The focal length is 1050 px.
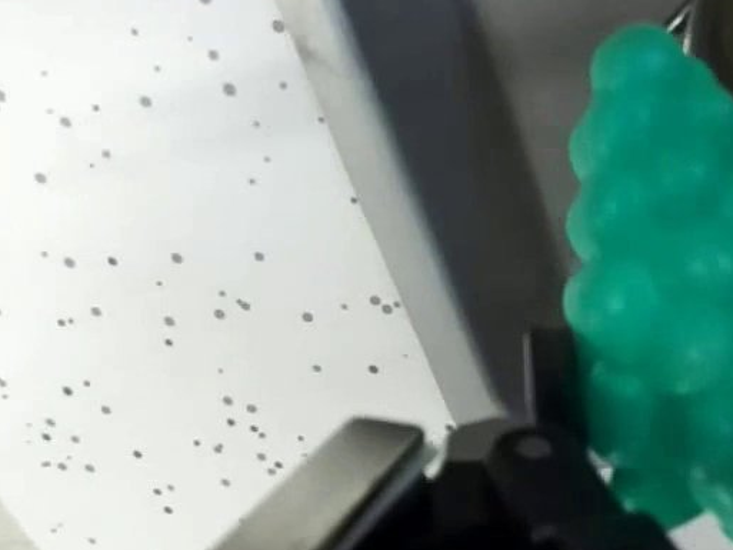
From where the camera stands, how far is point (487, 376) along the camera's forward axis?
0.289 m

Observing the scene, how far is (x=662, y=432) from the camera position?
142mm

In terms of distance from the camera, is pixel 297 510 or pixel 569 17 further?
pixel 569 17

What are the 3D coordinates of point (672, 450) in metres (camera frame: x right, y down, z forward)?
(0.043, 0.025, 0.142)

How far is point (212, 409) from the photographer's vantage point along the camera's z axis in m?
0.321

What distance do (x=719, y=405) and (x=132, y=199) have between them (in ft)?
0.618

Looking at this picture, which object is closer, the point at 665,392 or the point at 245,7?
the point at 665,392

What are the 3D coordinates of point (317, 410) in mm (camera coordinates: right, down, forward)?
(-13, 39, 310)

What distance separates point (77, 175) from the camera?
290 mm

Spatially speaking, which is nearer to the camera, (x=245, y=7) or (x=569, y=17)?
(x=245, y=7)

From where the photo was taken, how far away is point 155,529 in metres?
0.358

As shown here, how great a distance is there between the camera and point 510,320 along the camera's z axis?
0.301 m

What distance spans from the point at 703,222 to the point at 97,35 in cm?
16.8

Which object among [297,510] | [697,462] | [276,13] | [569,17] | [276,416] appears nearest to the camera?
[297,510]

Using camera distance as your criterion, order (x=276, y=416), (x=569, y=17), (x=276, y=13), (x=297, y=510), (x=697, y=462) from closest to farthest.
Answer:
(x=297, y=510)
(x=697, y=462)
(x=276, y=13)
(x=569, y=17)
(x=276, y=416)

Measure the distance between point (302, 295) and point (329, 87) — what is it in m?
0.063

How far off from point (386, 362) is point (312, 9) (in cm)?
10.0

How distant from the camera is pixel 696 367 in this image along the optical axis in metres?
0.139

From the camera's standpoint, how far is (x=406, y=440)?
0.411ft

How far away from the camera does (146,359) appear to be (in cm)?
31.8

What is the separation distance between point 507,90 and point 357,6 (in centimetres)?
7.0

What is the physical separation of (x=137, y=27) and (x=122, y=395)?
119 millimetres

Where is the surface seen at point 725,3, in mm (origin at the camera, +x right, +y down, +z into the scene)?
(88, -68, 250)
